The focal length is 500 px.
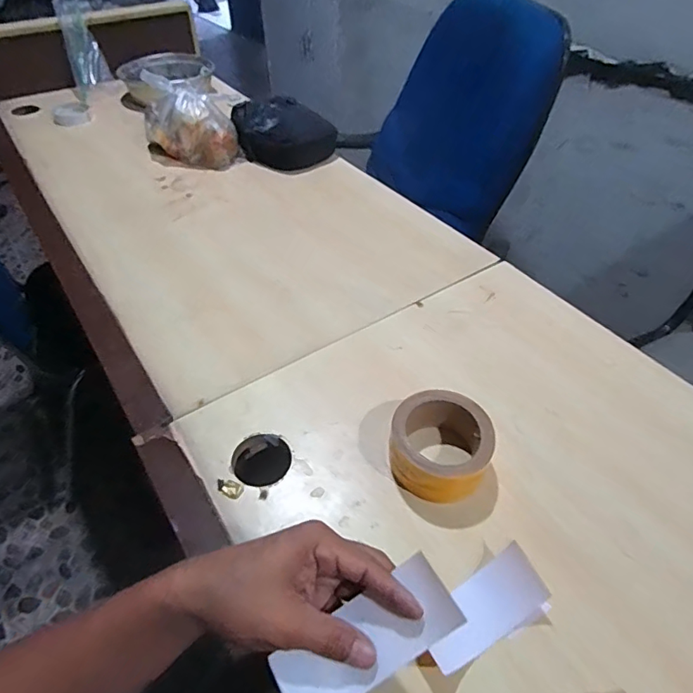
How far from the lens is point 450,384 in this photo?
1.998ft

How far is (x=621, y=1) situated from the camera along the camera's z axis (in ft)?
4.132

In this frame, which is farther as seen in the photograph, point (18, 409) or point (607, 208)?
point (18, 409)

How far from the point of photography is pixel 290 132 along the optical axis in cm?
100.9

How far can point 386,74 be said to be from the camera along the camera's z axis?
1983 mm

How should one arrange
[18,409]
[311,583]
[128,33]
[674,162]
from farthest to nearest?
[18,409]
[128,33]
[674,162]
[311,583]

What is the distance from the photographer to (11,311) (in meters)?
1.879

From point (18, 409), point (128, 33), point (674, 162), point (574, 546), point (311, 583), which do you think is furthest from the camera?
point (18, 409)

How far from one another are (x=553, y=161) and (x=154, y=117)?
1.113 meters

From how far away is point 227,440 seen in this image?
544mm

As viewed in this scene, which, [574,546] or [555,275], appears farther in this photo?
[555,275]

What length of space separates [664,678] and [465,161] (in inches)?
42.78

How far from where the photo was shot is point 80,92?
129.0 centimetres

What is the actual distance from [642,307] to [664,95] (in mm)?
534

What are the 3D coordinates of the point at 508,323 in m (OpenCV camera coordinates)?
(0.222, -0.032, 0.681)

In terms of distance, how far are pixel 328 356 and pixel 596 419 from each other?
32.5cm

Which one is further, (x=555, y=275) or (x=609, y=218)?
(x=555, y=275)

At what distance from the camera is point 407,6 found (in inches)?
71.67

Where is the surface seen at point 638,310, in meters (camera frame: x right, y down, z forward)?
(0.815, -0.102, 1.385)

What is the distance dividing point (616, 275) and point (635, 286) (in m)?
0.065

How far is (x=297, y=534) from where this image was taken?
1.098ft

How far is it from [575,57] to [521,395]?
45.66 inches

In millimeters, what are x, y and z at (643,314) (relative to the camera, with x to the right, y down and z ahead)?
(821, -88, 1368)
